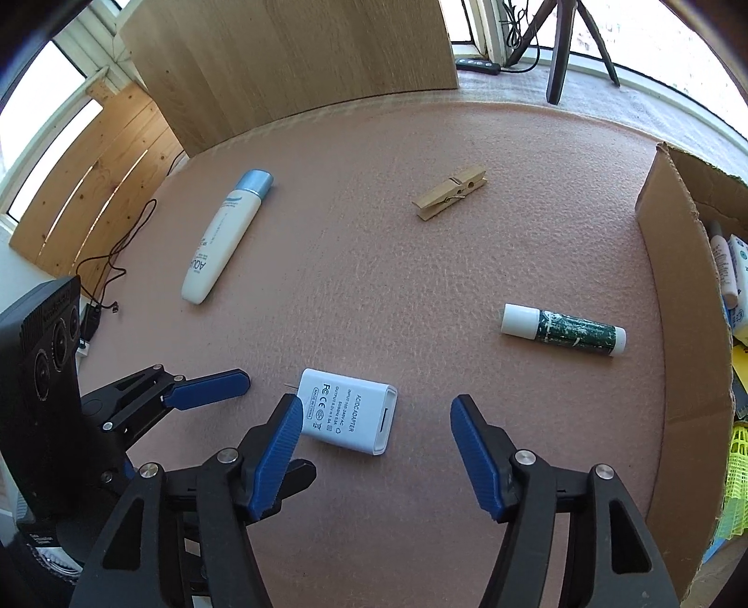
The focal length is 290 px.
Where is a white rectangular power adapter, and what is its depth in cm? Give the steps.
Position in the image: (346, 412)
Edges: (336, 445), (350, 377)
Apparent size = sqrt((350 - 336)^2 + (445 - 377)^2) = 69 px
Real size ≈ 3.4 cm
Distance from the camera = focal length * real size / apparent size = 290 * 3.4 / 69 = 14.3 cm
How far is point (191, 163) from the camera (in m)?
0.43
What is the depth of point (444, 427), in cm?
13.5
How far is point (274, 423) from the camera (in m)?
0.09
